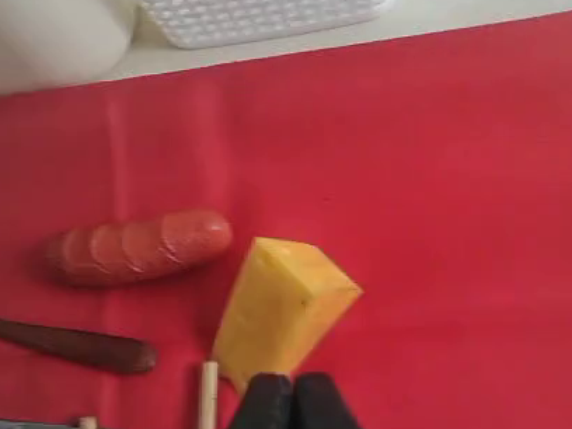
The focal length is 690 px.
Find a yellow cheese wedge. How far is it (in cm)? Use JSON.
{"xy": [292, 293], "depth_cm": 26.7}
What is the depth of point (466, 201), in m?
0.30
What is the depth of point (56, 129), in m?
0.37
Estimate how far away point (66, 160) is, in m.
0.36
